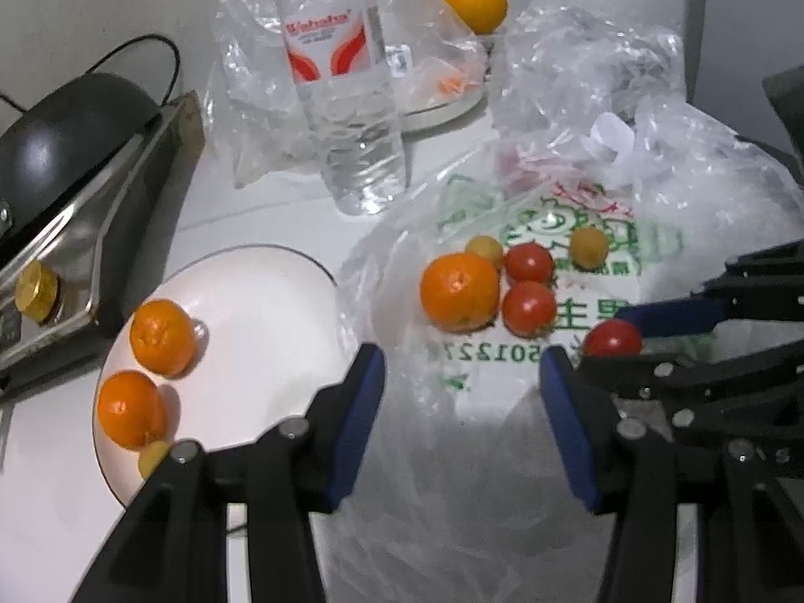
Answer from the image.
Query: is a 7.1 cm opening between the fingers wide enough for the orange @ x=459, y=287? (yes/no)
Result: Yes.
Query: In terms of the image's left and right, which way does the orange @ x=459, y=287 go to reach the white plate @ x=266, y=310?
Result: Left.
